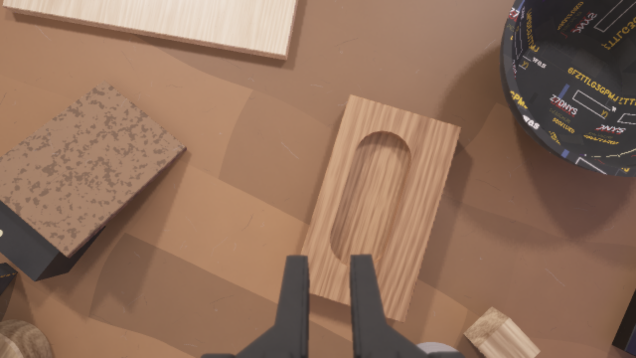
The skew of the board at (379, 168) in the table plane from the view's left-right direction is 73 deg.
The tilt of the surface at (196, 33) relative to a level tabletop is 1 deg.
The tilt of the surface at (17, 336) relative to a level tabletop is 90 deg.
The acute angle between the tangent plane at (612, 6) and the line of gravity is 31 deg.
